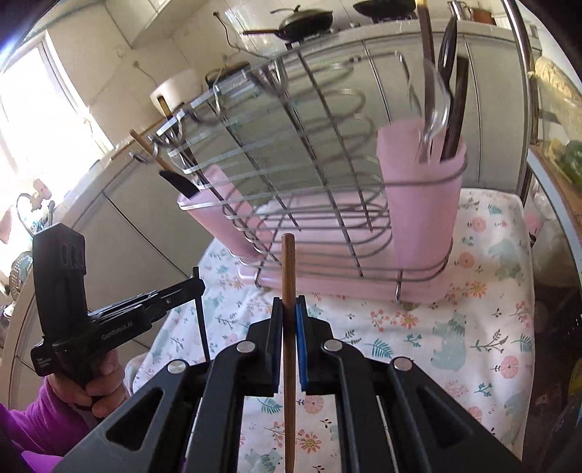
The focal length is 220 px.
In this picture, how far from the camera is the round wooden stick at (289, 364)? -> Around 11.3 centimeters
Can you tell me which is farther away, the spot at (140, 184) or the cup at (421, 204)? -> The spot at (140, 184)
What's the range from the camera to the spot at (259, 438)? -> Around 16.9 centimeters
